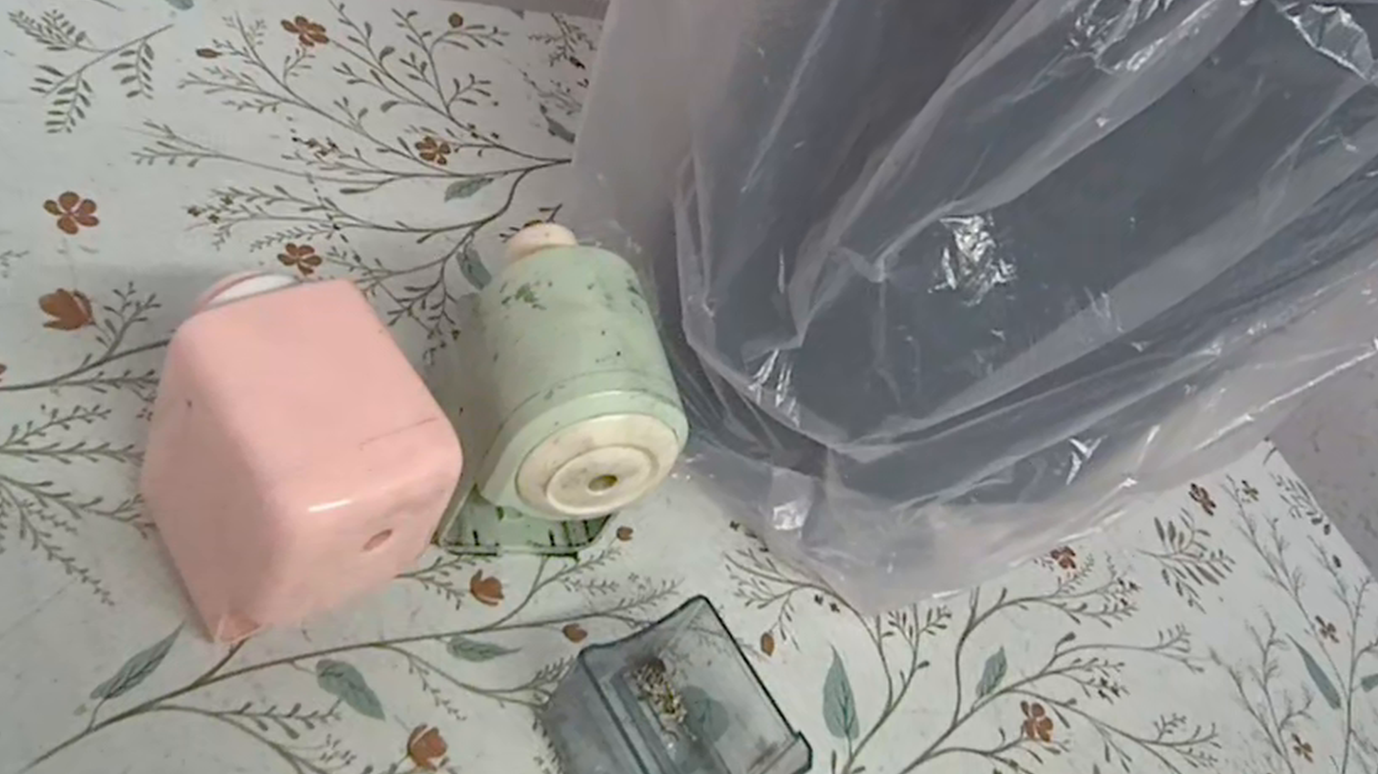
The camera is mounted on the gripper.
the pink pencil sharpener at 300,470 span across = 3 in.
